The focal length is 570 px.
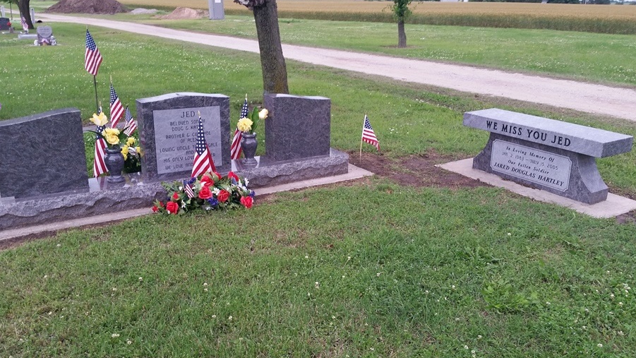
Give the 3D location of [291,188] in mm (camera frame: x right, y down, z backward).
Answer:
(-316, 108, -6680)

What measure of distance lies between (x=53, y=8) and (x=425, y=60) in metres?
59.6

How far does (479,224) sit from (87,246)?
142 inches

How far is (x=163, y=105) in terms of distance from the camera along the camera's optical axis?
598 cm

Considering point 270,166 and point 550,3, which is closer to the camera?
point 270,166

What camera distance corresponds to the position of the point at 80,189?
5738mm

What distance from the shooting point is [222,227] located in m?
5.36

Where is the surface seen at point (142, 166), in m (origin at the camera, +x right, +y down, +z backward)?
(-1.92, -0.13, -6.24)

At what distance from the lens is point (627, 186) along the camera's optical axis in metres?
6.87

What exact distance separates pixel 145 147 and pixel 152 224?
3.28 ft

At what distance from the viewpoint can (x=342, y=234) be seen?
5.25m

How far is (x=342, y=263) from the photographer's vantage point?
465 cm

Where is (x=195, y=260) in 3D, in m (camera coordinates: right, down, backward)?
(-1.00, 0.67, -4.66)

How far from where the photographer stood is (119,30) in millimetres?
32159

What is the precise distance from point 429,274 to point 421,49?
1910cm

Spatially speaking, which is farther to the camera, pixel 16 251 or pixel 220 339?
pixel 16 251

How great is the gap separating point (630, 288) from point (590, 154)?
207cm

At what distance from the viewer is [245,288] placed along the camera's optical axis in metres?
4.21

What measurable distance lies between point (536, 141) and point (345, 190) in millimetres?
2264

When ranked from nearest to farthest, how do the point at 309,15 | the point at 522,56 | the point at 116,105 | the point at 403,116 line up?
the point at 116,105
the point at 403,116
the point at 522,56
the point at 309,15

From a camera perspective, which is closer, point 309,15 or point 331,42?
point 331,42

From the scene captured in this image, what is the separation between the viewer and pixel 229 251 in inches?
191

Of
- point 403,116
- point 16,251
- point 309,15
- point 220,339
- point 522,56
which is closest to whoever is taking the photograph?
point 220,339
